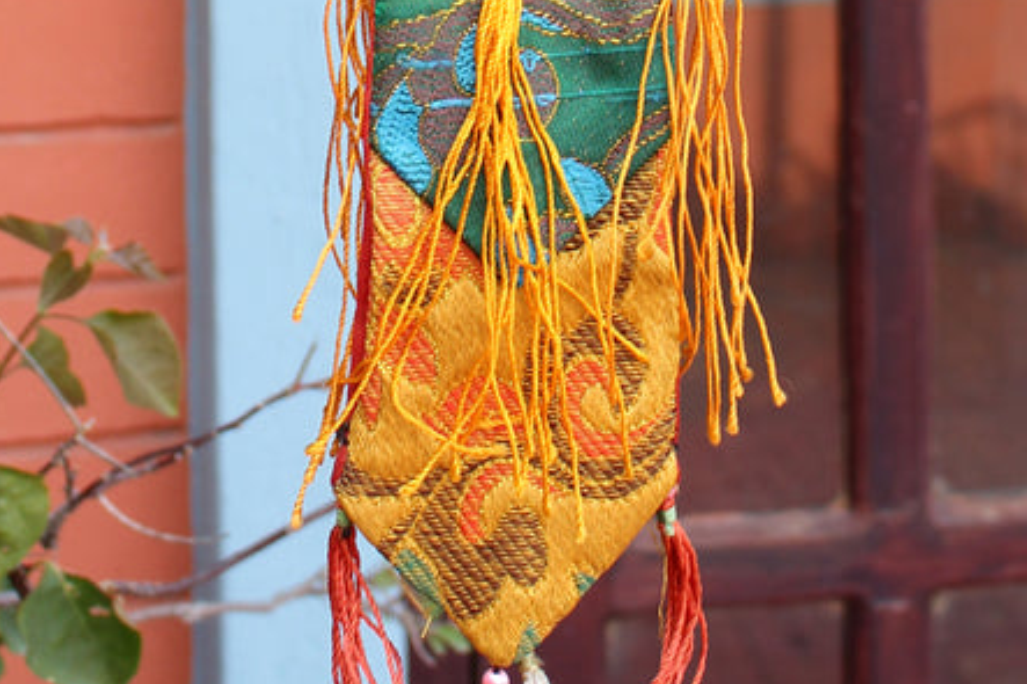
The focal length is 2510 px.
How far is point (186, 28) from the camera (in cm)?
119.6
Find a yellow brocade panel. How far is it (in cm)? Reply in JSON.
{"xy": [481, 497], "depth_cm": 82.1}
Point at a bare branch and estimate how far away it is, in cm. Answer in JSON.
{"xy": [170, 457], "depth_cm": 99.5}
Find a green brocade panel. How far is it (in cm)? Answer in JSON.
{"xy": [562, 8], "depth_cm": 82.0}
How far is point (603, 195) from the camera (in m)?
0.83
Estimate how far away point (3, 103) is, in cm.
118.6
